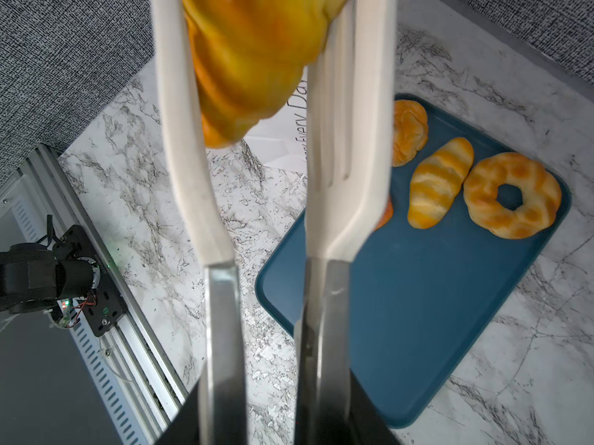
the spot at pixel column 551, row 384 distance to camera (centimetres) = 33.1
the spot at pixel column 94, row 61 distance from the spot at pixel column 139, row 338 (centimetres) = 52.6
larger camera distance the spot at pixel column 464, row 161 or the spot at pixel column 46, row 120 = spot at pixel column 46, row 120
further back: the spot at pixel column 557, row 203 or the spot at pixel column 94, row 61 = spot at pixel column 94, row 61
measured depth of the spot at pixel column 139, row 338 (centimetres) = 41.6
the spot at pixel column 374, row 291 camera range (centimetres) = 36.6
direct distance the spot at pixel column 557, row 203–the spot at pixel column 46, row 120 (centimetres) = 88.5
